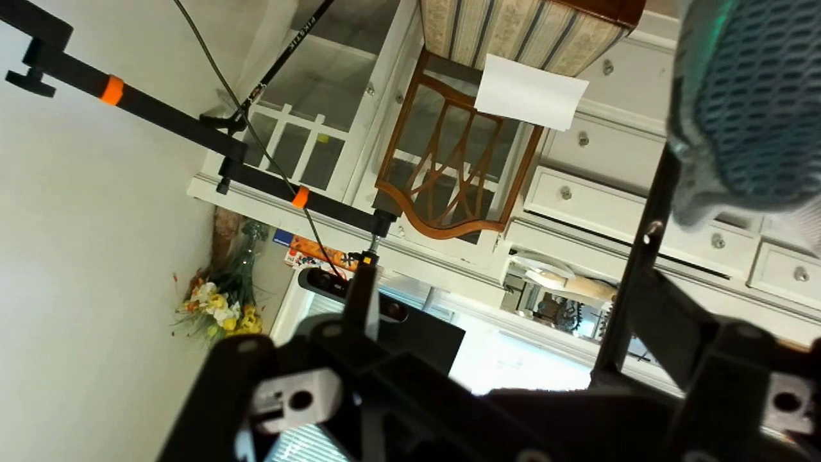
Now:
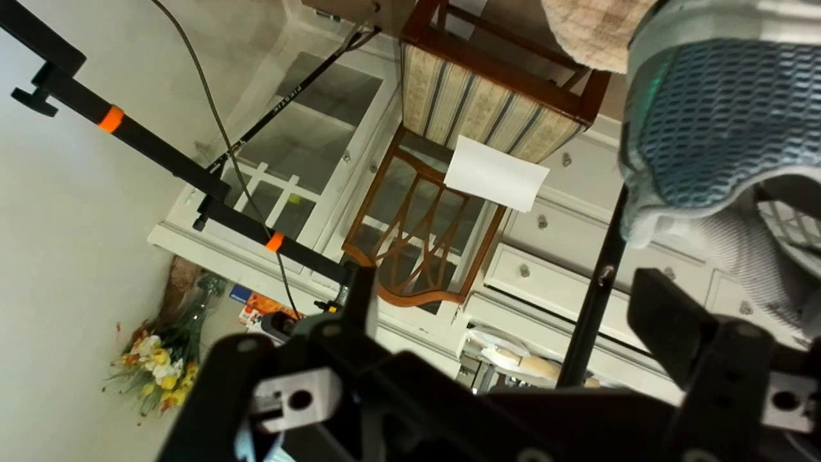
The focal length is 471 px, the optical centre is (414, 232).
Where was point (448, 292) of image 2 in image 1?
[487, 221]
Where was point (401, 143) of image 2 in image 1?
[426, 68]
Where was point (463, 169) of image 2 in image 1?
[494, 91]
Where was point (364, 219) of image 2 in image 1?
[395, 153]
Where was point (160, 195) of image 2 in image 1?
[192, 149]
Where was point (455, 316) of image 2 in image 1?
[496, 243]
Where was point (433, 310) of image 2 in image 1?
[474, 240]
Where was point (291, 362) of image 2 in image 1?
on the gripper
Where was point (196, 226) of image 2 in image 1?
[220, 189]
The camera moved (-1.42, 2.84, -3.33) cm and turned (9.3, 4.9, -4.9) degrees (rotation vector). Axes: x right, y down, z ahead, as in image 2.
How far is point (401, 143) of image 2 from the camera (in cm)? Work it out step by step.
Same point in image 1: (426, 68)
Lens distortion: small
With the camera's turn undone = (426, 68) rotated by (-9.3, -4.9, 4.9) degrees = (396, 150)
Disparity in y = 150 - 143 = 7 px, too small to triangulate
Depth by eye ≈ 159.6 cm
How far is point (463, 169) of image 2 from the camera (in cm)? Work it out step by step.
Same point in image 1: (494, 91)
Lens distortion: small
With the camera's turn undone = (494, 91) rotated by (-9.3, -4.9, 4.9) degrees = (459, 177)
Disparity in y = 177 - 169 = 8 px, too small to triangulate
Depth by eye ≈ 147.9 cm
